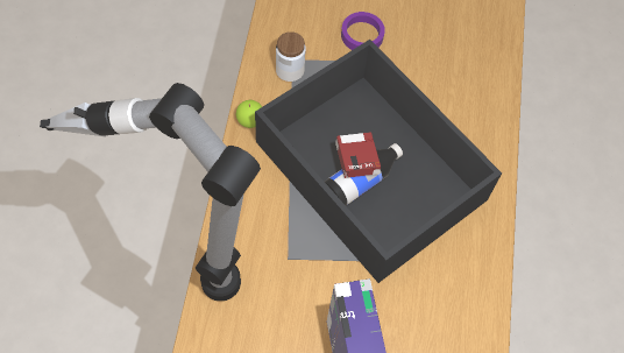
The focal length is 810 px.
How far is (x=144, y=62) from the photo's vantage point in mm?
2705

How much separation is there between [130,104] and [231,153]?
232 mm

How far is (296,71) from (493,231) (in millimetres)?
538

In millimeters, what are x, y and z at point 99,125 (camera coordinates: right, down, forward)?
(-333, -80, 1285)

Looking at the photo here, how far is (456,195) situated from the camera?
1.69 metres

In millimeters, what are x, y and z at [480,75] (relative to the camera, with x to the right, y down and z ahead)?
(379, -228, 1837)

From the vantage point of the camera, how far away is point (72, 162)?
2.52m

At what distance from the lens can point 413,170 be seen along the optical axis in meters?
1.71

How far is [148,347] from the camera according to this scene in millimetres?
2256

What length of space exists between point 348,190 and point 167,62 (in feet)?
4.24

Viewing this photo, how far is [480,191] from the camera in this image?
157.3cm

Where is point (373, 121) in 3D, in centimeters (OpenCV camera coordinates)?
(13.2, -11.8, 175.9)

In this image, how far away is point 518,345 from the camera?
2.31 m

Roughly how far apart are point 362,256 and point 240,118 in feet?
1.29

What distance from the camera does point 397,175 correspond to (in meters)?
1.70

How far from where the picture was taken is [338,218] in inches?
61.77

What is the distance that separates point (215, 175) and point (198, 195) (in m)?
1.40
